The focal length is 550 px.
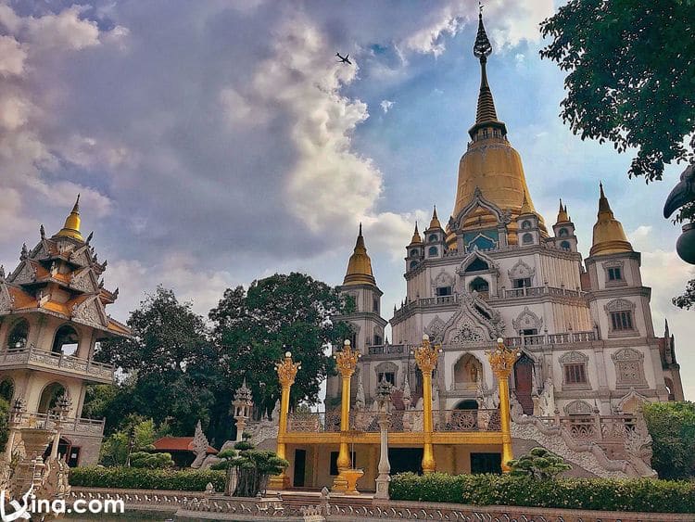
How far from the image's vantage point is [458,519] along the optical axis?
16031 mm

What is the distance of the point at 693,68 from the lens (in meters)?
9.58

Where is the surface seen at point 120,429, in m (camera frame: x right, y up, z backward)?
(-14.17, -10.55, -34.62)

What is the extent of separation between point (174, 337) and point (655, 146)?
94.5ft

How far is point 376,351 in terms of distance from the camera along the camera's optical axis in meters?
38.3

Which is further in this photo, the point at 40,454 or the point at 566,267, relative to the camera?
the point at 566,267

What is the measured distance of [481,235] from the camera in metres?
41.0

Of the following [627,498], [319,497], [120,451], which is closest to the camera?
[627,498]

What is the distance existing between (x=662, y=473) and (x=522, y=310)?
14.2 metres

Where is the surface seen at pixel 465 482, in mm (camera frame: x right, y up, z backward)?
(3677, -6893, -17234)

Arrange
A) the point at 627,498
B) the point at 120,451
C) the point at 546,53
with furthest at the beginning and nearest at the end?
the point at 120,451 → the point at 627,498 → the point at 546,53

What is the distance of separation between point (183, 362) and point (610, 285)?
88.1 feet

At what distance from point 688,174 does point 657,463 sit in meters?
22.7

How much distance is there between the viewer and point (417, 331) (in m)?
38.1

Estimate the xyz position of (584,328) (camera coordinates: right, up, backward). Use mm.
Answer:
(15701, -4486, -36719)

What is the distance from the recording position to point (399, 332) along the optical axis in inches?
1592

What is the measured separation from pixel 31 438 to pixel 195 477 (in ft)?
27.4

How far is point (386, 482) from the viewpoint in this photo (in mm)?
18328

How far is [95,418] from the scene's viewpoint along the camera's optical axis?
1280 inches

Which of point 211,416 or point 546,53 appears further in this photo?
point 211,416

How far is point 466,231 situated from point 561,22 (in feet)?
98.2

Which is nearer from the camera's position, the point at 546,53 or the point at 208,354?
the point at 546,53

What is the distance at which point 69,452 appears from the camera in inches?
1052
